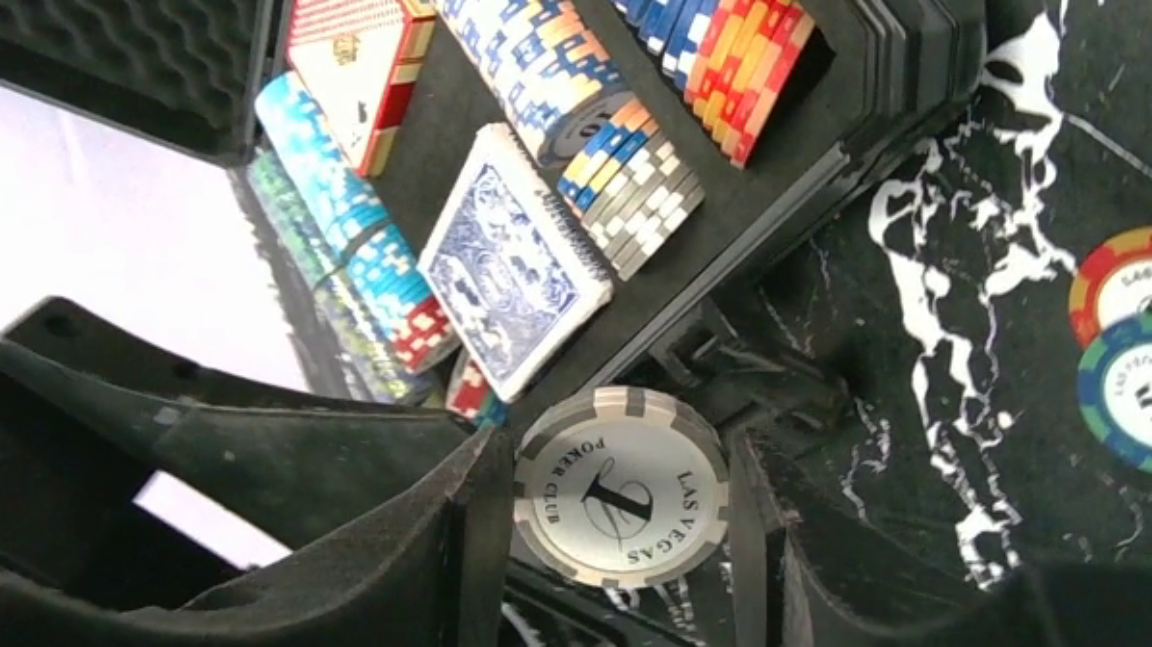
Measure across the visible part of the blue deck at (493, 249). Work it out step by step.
Real span ≈ 6.6 cm
Opposite edges: (450, 191), (563, 343)
Span in pixels = √((563 − 450)² + (343 − 191)²) = 189 px
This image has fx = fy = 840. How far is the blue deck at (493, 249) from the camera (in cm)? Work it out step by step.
Distance = focal length × real span ÷ span in pixels = 840 × 6.6 ÷ 189 = 29.3 cm
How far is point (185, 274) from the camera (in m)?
0.653
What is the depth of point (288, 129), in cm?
35.1
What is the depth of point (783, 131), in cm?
18.9
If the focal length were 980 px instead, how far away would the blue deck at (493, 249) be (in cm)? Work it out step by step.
Distance = focal length × real span ÷ span in pixels = 980 × 6.6 ÷ 189 = 34.2 cm
